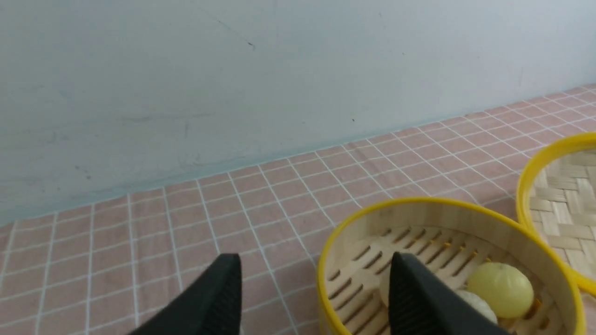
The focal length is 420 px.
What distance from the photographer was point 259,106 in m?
0.621

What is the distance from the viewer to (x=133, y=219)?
1.902ft

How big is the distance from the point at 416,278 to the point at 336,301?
322 millimetres

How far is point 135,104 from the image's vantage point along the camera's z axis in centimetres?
55.7

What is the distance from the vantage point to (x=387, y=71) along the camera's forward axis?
0.669 metres

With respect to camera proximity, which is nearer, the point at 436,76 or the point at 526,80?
the point at 436,76

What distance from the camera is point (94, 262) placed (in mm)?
515

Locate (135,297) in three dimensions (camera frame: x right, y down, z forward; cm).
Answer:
(-18.3, 13.8, 46.5)

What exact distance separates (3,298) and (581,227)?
0.667 meters

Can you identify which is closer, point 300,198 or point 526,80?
point 300,198

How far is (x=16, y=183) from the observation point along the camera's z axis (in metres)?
0.555

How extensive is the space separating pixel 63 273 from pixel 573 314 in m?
0.530

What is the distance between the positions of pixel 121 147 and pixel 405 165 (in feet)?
1.365

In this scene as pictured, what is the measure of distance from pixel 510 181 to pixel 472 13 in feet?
0.907

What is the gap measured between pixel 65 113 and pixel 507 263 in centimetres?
54.5

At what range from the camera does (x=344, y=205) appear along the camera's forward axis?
575 mm

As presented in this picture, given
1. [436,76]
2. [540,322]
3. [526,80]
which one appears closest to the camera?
[540,322]

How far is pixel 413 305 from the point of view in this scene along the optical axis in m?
0.096

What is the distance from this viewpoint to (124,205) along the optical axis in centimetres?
61.0

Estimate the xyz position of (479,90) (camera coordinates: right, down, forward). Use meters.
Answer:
(0.320, -0.147, 0.758)

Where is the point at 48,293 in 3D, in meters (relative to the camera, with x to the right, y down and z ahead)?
(-0.286, 0.137, 0.479)

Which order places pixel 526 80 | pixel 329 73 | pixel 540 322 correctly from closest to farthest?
pixel 540 322
pixel 329 73
pixel 526 80

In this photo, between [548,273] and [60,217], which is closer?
[548,273]
